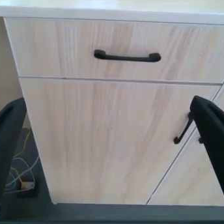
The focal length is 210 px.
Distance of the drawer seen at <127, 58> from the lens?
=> Approx. 36.8 centimetres.
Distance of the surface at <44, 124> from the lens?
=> Approx. 50.3 centimetres.
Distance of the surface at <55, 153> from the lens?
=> Approx. 62.7 centimetres.
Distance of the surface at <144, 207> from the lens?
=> Approx. 114.6 centimetres.
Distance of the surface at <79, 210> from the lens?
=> Approx. 110.0 centimetres.
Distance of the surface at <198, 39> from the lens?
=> Approx. 36.8 centimetres.
